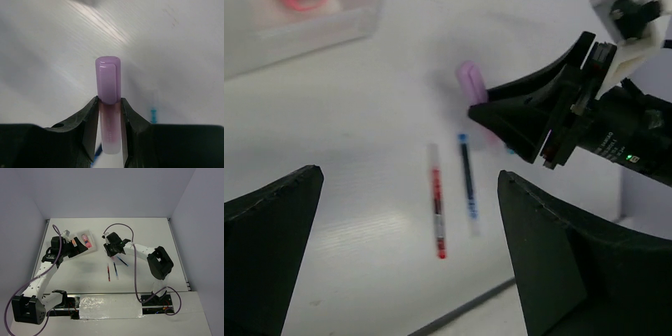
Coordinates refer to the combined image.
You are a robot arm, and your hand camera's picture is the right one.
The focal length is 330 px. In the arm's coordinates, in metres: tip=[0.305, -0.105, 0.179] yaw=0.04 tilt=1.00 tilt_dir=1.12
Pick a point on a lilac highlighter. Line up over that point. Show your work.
Lilac highlighter: pixel (470, 80)
Where the gripper would land: (300, 150)
Gap right in the picture ≈ 0.147 m
Gap up in the picture ≈ 0.066 m
Picture right, in the arm's axes = (cos(yaw), sin(yaw)) = (cos(0.04), sin(0.04)) = (0.999, 0.040)
Picture up, in the arm's axes = (-sin(yaw), cos(yaw)) = (-0.040, 0.999)
Move = gap right × picture right + gap up × picture up = 0.147 × (0.999, 0.040) + 0.066 × (-0.040, 0.999) = (0.144, 0.072) m
Target = tip + move = (0.305, -0.105) + (0.144, 0.072) = (0.449, -0.033) m
Distance to move = √(0.144² + 0.072²) = 0.161 m
Lined up already (within 0.02 m)? 0.161 ≥ 0.02, so no
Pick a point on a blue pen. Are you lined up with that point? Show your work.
Blue pen: pixel (469, 186)
Where the gripper would land: (300, 150)
Gap right in the picture ≈ 0.214 m
Gap up in the picture ≈ -0.056 m
Picture right, in the arm's axes = (cos(yaw), sin(yaw)) = (cos(0.04), sin(0.04)) = (0.999, 0.040)
Picture up, in the arm's axes = (-sin(yaw), cos(yaw)) = (-0.040, 0.999)
Move = gap right × picture right + gap up × picture up = 0.214 × (0.999, 0.040) + (-0.056) × (-0.040, 0.999) = (0.216, -0.047) m
Target = tip + move = (0.305, -0.105) + (0.216, -0.047) = (0.521, -0.152) m
Distance to move = √(0.216² + (-0.047)²) = 0.221 m
Lined up (within 0.02 m)? 0.221 ≥ 0.02, so no
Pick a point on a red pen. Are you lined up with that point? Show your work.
Red pen: pixel (437, 211)
Where the gripper would land: (300, 150)
Gap right in the picture ≈ 0.162 m
Gap up in the picture ≈ -0.081 m
Picture right, in the arm's axes = (cos(yaw), sin(yaw)) = (cos(0.04), sin(0.04)) = (0.999, 0.040)
Picture up, in the arm's axes = (-sin(yaw), cos(yaw)) = (-0.040, 0.999)
Move = gap right × picture right + gap up × picture up = 0.162 × (0.999, 0.040) + (-0.081) × (-0.040, 0.999) = (0.165, -0.074) m
Target = tip + move = (0.305, -0.105) + (0.165, -0.074) = (0.470, -0.179) m
Distance to move = √(0.165² + (-0.074)²) = 0.181 m
Lined up (within 0.02 m)? 0.181 ≥ 0.02, so no
